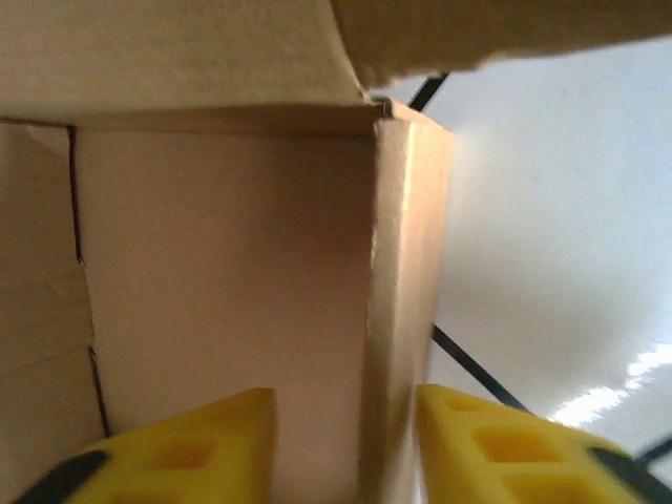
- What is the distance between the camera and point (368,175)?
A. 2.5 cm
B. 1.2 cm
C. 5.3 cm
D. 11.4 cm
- D
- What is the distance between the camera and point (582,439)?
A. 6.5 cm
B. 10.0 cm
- A
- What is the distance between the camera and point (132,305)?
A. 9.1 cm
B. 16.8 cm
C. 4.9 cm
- B
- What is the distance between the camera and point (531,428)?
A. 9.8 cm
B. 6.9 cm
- B
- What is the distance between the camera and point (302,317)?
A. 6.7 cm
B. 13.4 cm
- B
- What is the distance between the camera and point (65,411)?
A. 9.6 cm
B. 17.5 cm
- B
